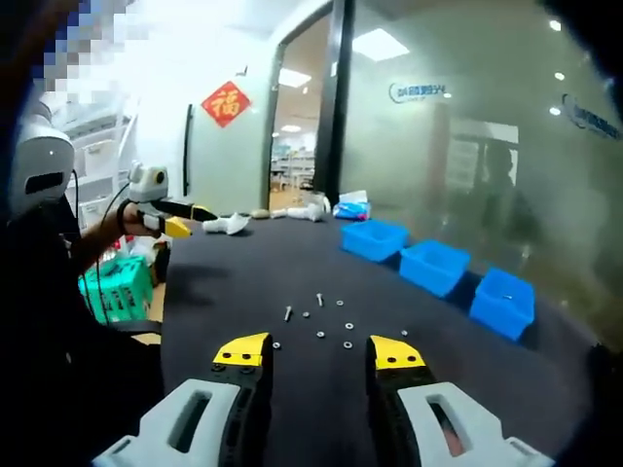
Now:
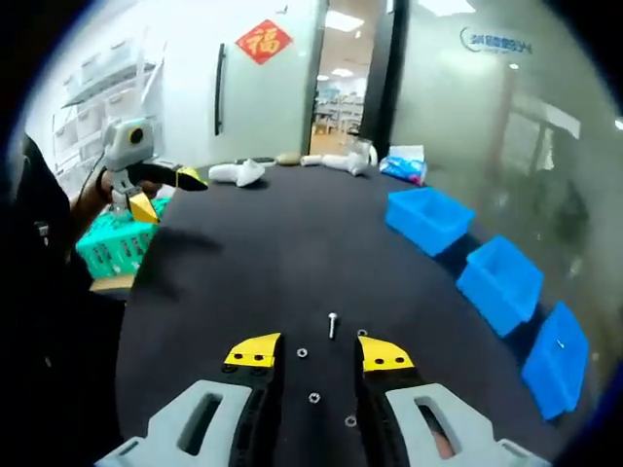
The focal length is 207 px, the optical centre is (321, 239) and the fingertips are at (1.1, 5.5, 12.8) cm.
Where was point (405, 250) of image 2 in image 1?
[360, 264]
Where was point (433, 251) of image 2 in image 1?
[379, 258]
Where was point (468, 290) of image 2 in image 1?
[409, 275]
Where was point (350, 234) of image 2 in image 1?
[319, 258]
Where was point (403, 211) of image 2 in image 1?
[355, 237]
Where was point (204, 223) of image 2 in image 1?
[208, 261]
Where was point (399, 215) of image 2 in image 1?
[352, 240]
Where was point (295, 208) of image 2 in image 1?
[275, 246]
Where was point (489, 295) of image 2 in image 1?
[425, 274]
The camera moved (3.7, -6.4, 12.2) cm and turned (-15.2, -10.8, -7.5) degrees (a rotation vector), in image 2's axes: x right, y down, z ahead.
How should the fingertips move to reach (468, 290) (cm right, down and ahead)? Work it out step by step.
Same point in image 1: (409, 275)
Lens distortion: too large to triangulate
Depth by eye ≈ 21.7 cm
Right of the camera ≈ 19.4 cm
Down from the camera ≈ 6.7 cm
Offset = (right, down, depth) - fingertips = (19.4, 6.7, 21.7) - (1.1, 5.5, 12.8) = (18.3, 1.2, 8.9) cm
Between the fingers? no
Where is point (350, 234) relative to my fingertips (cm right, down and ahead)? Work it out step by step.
Same point in image 1: (319, 258)
Lens distortion: small
With the camera's turn undone = (319, 258) rotated by (15.2, 10.8, 7.5) degrees = (360, 205)
Parallax in y = 205 - 234 = -29 px
Pixels from centre = 205 - 239 = -34 px
Depth = (focal length · move down - pixels from centre · move ahead) / parallax = (207 · (-6.4) - (-34) · 12.2) / (-29) = (-1324.8 - (-414.8)) / (-29) = -910 / (-29) = 31.4 cm
Right of the camera = (x - centre x) · depth / focal length = (350 - 321) · 31.4 / 207 = 4.4 cm
Down from the camera = (y - centre y) · depth / focal length = (234 - 239) · 31.4 / 207 = -0.8 cm
Offset = (right, down, depth) - fingertips = (4.4, -0.8, 31.4) - (1.1, 5.5, 12.8) = (3.3, -6.3, 18.6) cm
Between the fingers? no
